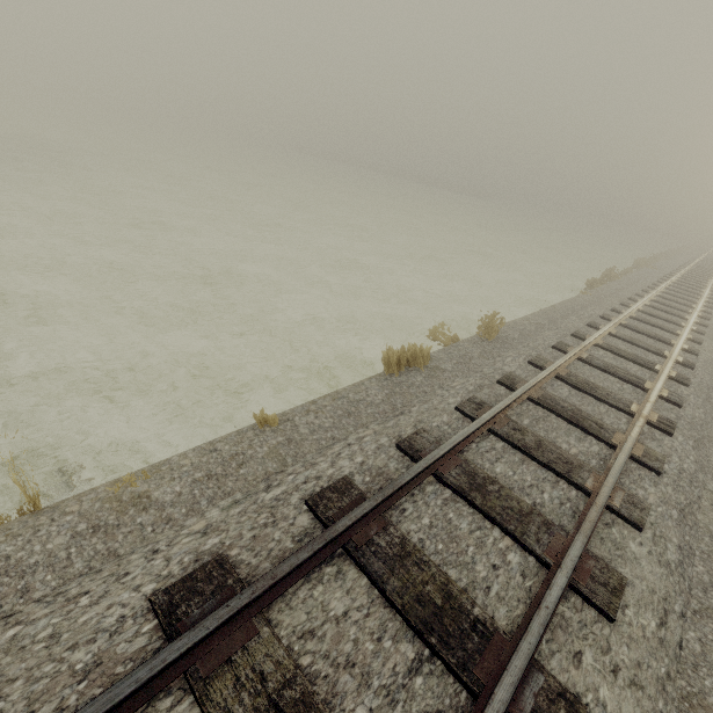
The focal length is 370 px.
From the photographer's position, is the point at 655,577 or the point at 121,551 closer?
the point at 121,551

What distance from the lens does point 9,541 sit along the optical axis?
117 inches

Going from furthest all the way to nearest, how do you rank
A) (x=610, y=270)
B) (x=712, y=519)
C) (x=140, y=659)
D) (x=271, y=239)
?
(x=610, y=270)
(x=271, y=239)
(x=712, y=519)
(x=140, y=659)

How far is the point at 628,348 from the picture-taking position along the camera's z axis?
9.44 m

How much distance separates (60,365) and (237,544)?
5.59 m

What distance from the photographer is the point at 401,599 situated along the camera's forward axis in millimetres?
2989

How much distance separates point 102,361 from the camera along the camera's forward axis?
688cm

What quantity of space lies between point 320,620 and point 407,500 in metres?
1.46

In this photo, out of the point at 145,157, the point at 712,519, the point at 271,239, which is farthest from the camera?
the point at 145,157

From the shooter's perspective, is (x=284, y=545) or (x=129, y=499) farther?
(x=129, y=499)

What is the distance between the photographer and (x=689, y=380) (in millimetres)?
8205

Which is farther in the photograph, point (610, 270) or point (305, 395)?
point (610, 270)

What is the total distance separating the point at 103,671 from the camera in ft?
7.58

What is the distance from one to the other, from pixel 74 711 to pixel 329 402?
372 cm

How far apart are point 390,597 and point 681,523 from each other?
3.95 meters

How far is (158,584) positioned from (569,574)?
3.40 metres

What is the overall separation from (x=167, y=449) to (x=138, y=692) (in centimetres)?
366

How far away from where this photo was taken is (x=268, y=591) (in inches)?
111

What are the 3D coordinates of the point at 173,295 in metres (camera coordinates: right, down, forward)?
(-4.85, -1.64, 9.78)

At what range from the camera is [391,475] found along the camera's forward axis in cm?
417
